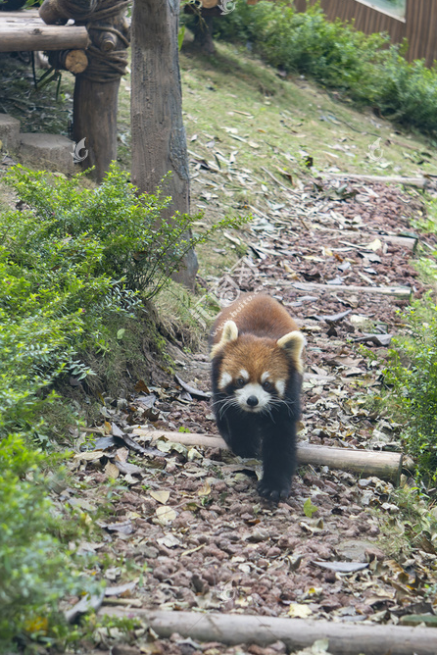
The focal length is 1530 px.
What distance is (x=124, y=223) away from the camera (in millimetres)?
9969

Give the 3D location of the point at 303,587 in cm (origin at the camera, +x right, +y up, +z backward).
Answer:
(39, -119, -700)

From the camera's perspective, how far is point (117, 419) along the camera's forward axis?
9.43 metres

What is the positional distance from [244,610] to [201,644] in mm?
701

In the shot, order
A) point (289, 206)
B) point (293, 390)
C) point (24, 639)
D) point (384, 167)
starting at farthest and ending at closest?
point (384, 167) → point (289, 206) → point (293, 390) → point (24, 639)

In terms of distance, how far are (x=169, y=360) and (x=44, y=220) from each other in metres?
1.73

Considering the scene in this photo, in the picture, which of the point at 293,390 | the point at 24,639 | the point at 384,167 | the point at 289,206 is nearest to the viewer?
the point at 24,639

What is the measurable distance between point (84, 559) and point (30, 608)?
77 cm

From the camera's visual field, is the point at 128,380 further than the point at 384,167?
No

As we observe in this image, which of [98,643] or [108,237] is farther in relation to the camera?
[108,237]

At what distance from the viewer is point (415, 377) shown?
397 inches

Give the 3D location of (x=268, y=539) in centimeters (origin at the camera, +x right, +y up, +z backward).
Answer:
(26, -107, -775)

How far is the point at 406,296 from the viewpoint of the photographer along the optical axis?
47.4 ft

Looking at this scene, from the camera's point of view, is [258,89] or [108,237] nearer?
[108,237]

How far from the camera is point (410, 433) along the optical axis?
9.92 meters

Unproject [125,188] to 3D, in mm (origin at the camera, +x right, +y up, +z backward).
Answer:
(-631, 945, -10409)

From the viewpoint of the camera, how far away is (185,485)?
8466 millimetres

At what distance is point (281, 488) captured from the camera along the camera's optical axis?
27.9 ft

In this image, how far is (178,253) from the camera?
10.6m

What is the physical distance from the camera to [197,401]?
421 inches

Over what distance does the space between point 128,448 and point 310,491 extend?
3.58 feet

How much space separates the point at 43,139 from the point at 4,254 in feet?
20.0

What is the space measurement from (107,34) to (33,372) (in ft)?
22.1
